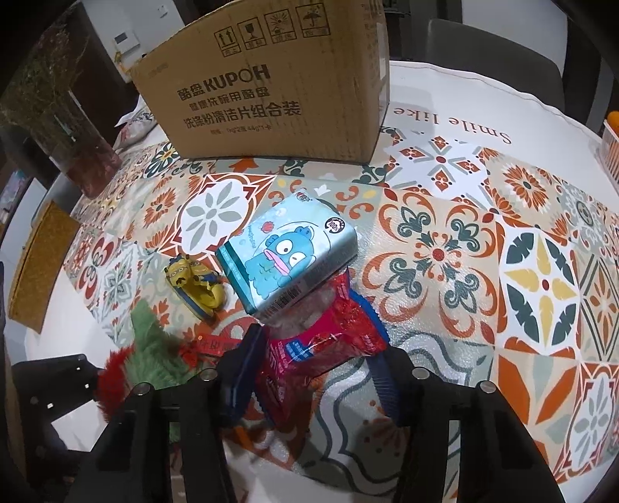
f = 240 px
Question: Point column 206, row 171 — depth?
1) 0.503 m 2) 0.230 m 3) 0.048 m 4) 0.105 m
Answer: 2

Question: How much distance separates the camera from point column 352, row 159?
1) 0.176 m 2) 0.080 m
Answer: 1

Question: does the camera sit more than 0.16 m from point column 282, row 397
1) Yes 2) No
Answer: 2

